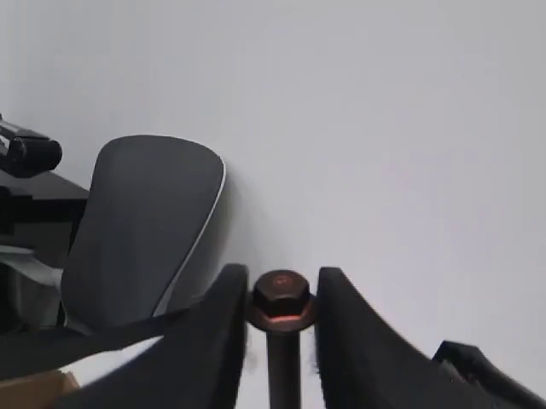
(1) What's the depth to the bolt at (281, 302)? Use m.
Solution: About 0.110 m.
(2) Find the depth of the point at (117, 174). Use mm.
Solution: About 1106 mm.
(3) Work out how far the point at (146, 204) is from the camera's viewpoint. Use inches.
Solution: About 39.6 in.
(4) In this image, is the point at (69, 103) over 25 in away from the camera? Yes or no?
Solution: Yes.
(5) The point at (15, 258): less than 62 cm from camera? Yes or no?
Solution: No.
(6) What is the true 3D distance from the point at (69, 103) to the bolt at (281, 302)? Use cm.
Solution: About 156.6 cm.
